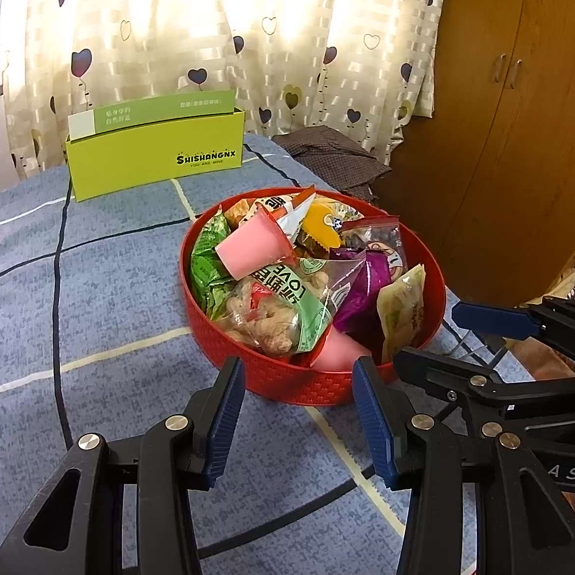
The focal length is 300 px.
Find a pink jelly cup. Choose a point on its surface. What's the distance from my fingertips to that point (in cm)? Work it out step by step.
Where the fingertips would meet: at (295, 366), depth ≈ 13.1 cm
Pink jelly cup: at (258, 244), depth ≈ 18.7 cm
Forward = object depth - fingertip depth = 18.7 - 13.1 = 5.6 cm
Right of the fingertips ≈ -2.3 cm
Down from the fingertips ≈ -6.1 cm
Total distance = √(forward² + right² + down²) = √(5.6² + (-2.3)² + (-6.1)²) = 8.6 cm
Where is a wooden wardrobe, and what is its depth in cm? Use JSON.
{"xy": [499, 182], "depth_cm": 71.7}
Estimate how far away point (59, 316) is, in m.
0.21
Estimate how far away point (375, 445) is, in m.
0.08
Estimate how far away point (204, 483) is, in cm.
6.5
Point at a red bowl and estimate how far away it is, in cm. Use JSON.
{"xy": [277, 380], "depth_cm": 17.5}
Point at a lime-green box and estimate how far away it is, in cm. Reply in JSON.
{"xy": [168, 144], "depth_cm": 37.1}
